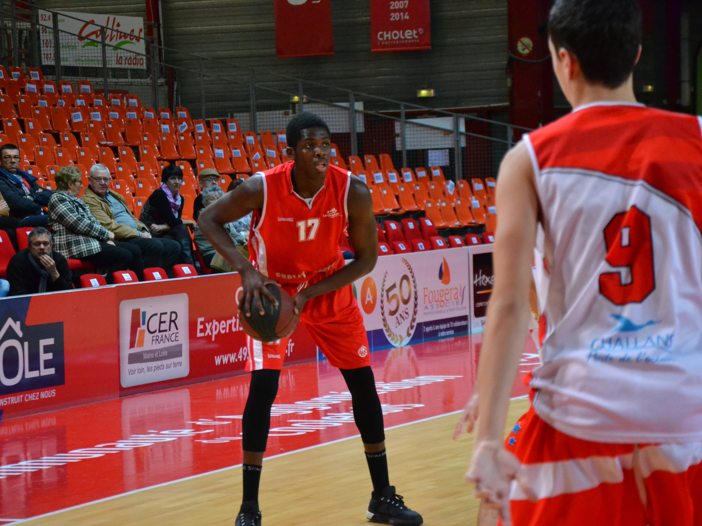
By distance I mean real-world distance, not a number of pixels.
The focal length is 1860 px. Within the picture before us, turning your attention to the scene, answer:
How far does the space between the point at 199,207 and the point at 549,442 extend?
15.8m

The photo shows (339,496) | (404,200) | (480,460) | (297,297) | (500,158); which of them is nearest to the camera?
(480,460)

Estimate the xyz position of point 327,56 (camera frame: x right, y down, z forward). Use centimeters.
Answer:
(-50, -439, 3959)

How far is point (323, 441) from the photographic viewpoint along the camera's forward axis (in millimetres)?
11624

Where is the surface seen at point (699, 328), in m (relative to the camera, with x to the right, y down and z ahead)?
(0.62, 0.12, 3.30)

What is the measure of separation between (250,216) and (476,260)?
428 cm

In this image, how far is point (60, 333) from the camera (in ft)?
46.6

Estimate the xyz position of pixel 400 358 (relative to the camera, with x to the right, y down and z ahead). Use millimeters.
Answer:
(497, 951, 18550)

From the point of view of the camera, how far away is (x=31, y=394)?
1381 cm

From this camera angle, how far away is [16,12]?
124ft

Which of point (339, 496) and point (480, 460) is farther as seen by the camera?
point (339, 496)

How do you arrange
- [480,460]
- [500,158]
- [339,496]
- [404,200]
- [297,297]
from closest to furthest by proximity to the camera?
[480,460] → [297,297] → [339,496] → [404,200] → [500,158]

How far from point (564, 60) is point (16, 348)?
10606 millimetres

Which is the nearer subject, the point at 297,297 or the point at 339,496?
the point at 297,297

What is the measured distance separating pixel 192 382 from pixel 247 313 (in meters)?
9.10

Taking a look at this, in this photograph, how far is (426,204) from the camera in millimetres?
28304

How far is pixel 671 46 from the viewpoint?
130ft

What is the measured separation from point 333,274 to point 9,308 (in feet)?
20.0

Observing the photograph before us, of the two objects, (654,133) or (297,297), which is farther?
(297,297)

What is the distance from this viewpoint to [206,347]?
16524mm

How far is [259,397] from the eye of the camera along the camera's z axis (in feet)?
25.3

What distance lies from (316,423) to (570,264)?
9563mm

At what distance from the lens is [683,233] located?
3257 mm
